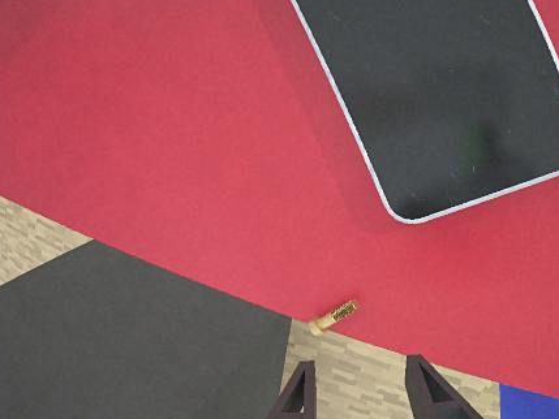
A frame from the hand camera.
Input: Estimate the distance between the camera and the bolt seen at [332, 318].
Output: approximately 16.0 cm
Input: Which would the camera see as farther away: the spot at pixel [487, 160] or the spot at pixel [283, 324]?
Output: the spot at pixel [283, 324]
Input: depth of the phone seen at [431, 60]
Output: approximately 11.8 cm
